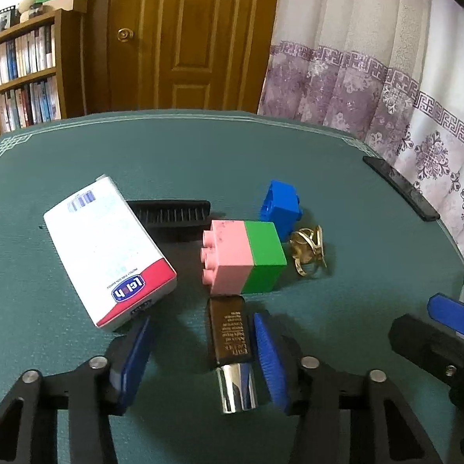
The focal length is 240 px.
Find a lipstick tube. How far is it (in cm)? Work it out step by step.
Position in the image: (230, 352)
Edge pixels: (209, 357), (252, 350)
Size in the image = sqrt((252 - 209)^2 + (357 - 350)^2) = 44 px
Actual size ≈ 2.0 cm
Depth = focal length * actual size / size in the image = 240 * 2.0 / 44 = 10.9 cm
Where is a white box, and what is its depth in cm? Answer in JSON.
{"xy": [119, 273], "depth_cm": 11.2}
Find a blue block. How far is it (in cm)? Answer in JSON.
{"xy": [280, 209], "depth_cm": 15.3}
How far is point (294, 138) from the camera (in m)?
0.335
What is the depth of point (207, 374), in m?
0.113
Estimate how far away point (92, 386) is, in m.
0.063
